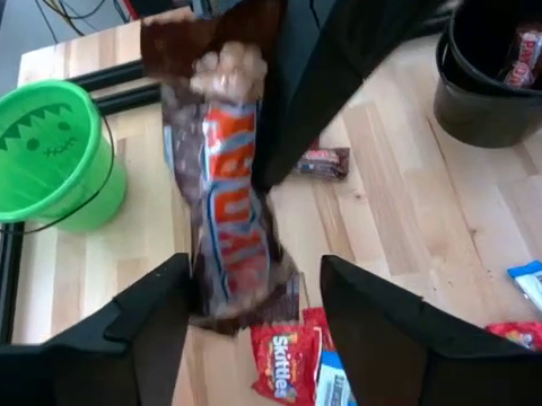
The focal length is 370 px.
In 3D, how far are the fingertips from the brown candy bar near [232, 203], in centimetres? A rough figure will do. Approx. 3 centimetres.
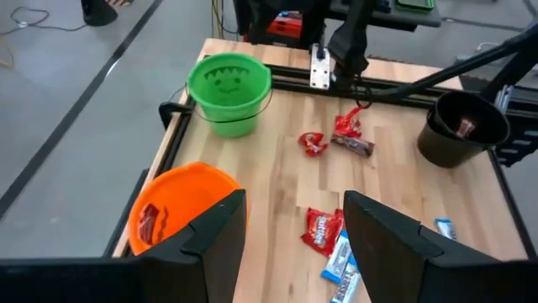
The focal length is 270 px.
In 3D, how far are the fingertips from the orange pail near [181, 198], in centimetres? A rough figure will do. Approx. 40 centimetres.
